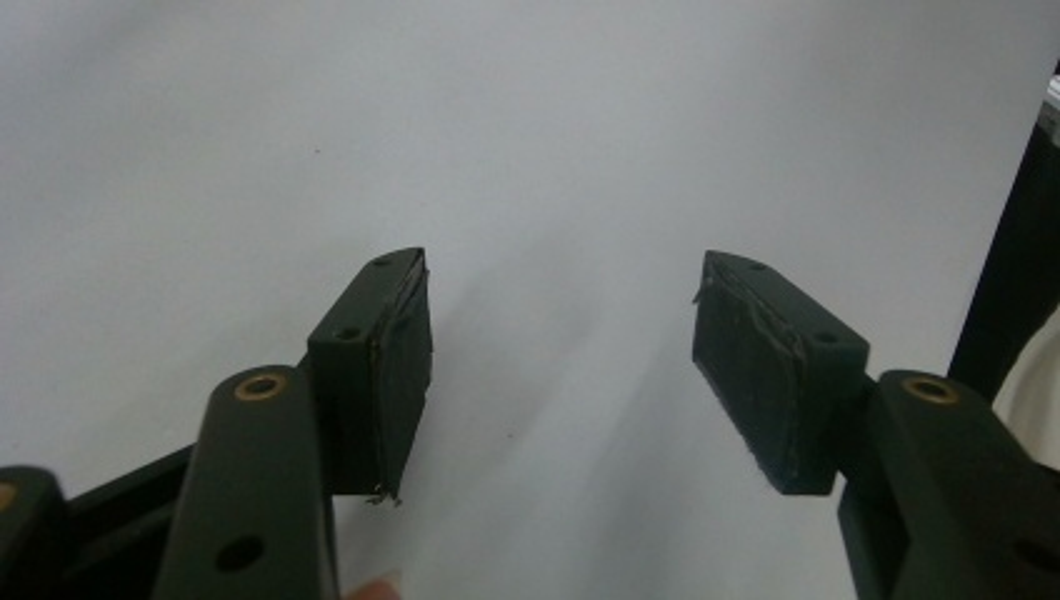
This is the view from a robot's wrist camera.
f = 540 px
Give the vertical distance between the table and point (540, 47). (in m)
Approximately 0.000 m.
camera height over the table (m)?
Approximately 0.130 m.
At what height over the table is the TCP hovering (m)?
Approximately 0.033 m.
